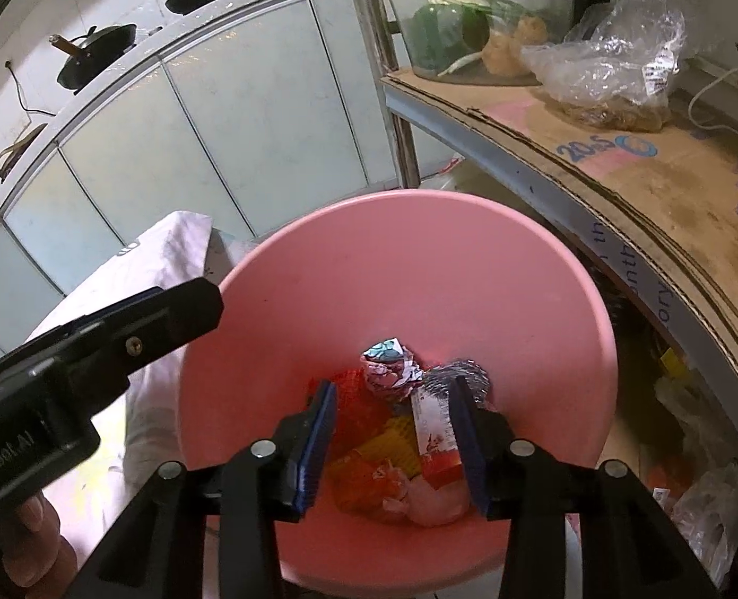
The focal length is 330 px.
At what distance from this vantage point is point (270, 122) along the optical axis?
76.0cm

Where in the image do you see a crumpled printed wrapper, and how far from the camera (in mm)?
(389, 364), 298 mm

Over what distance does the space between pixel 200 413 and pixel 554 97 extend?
306 mm

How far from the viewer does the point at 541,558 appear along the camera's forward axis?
40 mm

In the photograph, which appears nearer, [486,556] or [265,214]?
[486,556]

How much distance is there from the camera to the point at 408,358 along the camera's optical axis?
302 millimetres

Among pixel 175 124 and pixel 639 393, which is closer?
pixel 639 393

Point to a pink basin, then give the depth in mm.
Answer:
(418, 250), 225 mm

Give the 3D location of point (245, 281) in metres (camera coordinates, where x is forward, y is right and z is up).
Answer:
(0.206, -0.081, 0.012)

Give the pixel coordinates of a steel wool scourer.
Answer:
[466, 375]

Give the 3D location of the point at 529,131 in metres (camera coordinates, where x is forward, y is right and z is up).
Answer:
(0.179, 0.105, 0.114)

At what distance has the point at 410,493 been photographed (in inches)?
9.70

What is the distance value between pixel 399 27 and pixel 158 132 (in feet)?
2.345

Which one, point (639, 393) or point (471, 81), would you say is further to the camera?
point (639, 393)

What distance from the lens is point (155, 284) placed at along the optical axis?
0.231 m

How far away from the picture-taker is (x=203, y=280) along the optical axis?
9.9 centimetres

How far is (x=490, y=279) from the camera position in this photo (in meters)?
0.201

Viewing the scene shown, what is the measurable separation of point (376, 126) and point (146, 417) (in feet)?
3.031

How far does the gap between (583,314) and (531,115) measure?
16.0cm

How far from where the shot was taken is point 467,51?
0.246m
